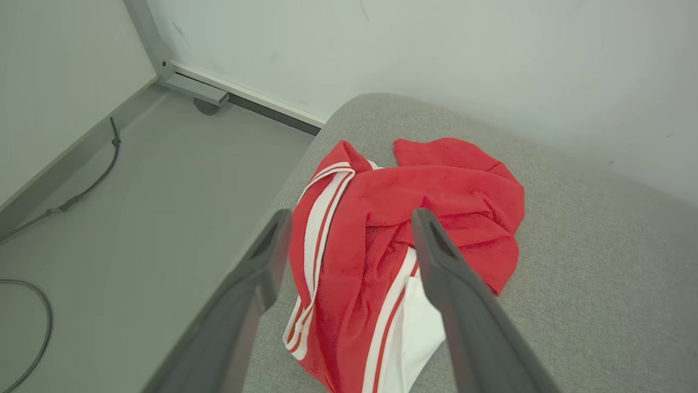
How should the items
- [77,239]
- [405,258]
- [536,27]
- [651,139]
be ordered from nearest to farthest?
[405,258], [536,27], [651,139], [77,239]

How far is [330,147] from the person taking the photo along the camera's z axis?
0.361 m

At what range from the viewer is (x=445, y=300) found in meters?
0.079

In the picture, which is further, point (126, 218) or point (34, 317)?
point (126, 218)

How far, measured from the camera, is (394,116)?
40.3cm

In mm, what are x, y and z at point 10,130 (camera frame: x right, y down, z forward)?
(-583, -113, 480)

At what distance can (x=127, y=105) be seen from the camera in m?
0.760

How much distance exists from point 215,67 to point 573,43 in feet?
2.525

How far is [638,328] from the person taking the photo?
0.275 meters

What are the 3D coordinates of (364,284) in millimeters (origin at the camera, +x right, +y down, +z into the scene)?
(12, 71, 246)

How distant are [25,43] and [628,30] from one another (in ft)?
3.042

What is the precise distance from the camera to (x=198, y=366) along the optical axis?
0.190 ft

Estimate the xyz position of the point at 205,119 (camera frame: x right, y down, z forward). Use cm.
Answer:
(-37.8, -20.1, 77.6)

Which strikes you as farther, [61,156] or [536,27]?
[61,156]

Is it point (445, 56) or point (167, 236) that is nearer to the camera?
point (445, 56)

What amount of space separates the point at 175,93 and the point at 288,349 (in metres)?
0.827

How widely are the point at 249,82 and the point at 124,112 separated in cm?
33.0

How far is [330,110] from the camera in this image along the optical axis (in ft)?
2.401

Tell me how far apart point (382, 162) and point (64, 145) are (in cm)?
66.4

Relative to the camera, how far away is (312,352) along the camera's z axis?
226 mm

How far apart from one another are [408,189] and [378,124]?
0.488 feet

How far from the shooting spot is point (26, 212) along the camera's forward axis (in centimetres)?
57.9

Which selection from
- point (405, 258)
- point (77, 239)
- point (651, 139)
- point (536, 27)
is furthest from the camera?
point (77, 239)
